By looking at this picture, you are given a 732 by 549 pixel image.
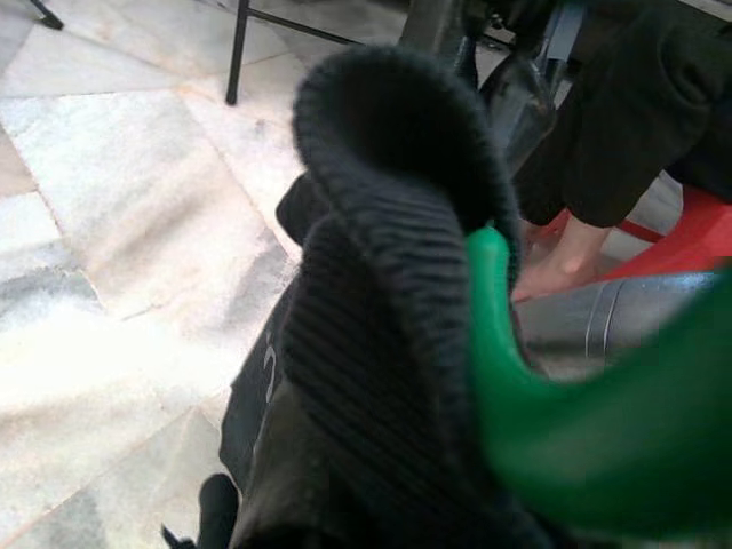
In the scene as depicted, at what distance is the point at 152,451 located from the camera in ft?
2.235

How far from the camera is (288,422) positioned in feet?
0.283

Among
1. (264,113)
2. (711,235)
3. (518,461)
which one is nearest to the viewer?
(518,461)

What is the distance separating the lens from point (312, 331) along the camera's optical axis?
84mm

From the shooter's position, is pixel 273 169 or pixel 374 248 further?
pixel 273 169

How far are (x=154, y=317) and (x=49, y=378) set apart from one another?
0.170 metres

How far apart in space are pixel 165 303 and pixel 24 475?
30.3cm

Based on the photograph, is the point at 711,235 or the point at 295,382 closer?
the point at 295,382

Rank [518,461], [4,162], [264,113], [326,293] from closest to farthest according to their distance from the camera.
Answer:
1. [518,461]
2. [326,293]
3. [4,162]
4. [264,113]

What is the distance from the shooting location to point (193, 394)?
0.728m

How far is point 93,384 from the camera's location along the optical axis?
69.8 centimetres

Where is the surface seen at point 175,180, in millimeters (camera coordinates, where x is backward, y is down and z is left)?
(-882, -196, 371)

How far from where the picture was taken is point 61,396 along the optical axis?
0.679m

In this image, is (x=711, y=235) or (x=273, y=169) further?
(x=273, y=169)

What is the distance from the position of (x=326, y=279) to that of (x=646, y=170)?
72.5 cm

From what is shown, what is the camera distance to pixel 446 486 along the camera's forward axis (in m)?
0.069

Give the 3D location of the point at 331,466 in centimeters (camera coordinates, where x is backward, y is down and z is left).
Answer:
(-7.8, 3.2, 0.6)

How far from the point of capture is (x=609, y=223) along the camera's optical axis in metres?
0.741

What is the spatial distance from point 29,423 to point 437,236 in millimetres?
793

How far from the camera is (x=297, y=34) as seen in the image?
112.9cm

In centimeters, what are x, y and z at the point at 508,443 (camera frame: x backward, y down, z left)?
(-6.3, 2.2, -2.0)

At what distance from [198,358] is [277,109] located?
1.912 ft

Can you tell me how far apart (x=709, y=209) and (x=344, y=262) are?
838 mm
